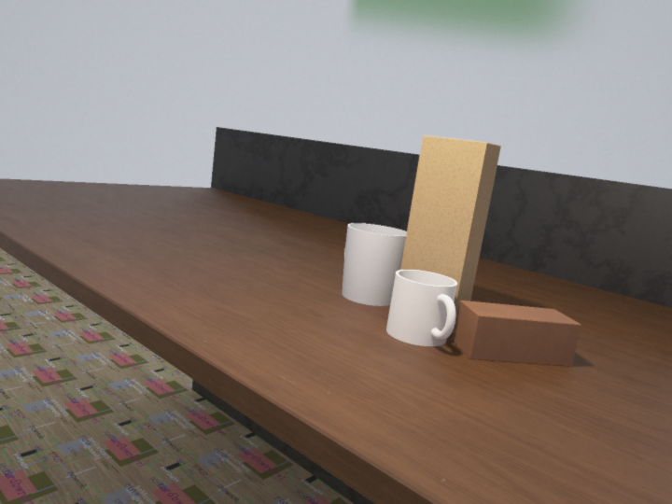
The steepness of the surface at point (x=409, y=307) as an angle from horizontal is 90 deg.
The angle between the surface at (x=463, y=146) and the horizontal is 90 deg.
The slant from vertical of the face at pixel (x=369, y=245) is 2 deg.
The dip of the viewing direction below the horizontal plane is 11 deg.
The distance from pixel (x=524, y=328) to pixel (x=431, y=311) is 4 inches.
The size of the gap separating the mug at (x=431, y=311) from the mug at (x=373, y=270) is 3 inches.
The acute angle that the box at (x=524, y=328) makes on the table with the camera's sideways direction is 9 deg.
